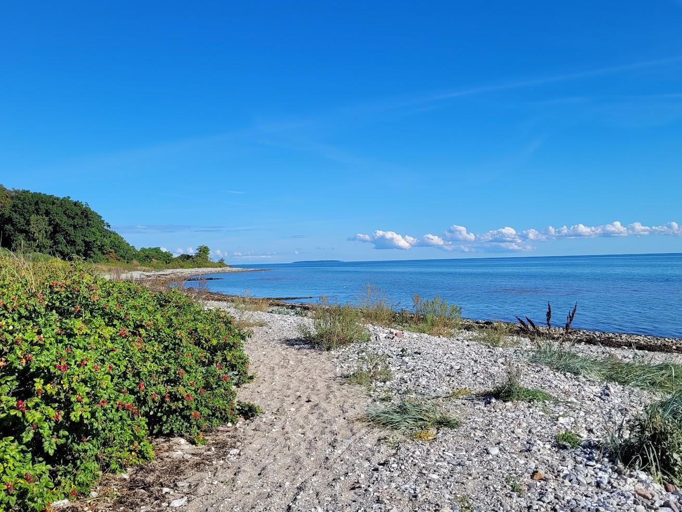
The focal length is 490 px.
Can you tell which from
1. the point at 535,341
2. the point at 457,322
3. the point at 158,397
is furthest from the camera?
the point at 457,322

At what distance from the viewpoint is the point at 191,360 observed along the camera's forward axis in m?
6.33

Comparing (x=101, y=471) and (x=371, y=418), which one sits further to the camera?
(x=371, y=418)

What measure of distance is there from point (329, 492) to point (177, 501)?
1480mm

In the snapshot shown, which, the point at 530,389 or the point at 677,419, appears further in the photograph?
the point at 530,389

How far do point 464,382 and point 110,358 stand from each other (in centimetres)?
629

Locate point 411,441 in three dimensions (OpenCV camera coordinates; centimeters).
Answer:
(90, 237, 621)

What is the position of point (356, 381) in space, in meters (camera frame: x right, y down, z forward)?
(0.31, 2.38, 9.27)

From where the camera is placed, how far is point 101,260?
5403 centimetres

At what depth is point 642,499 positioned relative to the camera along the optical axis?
15.0 ft

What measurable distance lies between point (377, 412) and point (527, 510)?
305cm

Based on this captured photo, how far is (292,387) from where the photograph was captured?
9123 millimetres

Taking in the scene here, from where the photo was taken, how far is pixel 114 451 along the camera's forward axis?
4.91 m

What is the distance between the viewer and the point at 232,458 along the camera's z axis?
19.5 feet

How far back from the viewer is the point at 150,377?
557 centimetres

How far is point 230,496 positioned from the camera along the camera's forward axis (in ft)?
16.3

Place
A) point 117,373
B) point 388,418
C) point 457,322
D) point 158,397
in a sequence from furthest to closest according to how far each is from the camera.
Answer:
point 457,322, point 388,418, point 158,397, point 117,373

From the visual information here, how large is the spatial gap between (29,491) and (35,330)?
4.12 feet

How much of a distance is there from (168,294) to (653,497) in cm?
751

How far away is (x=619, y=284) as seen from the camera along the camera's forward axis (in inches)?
1895

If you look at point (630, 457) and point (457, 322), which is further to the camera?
point (457, 322)

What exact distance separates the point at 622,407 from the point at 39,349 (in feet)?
24.9

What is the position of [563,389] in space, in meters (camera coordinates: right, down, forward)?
(3.81, 2.28, 8.16)
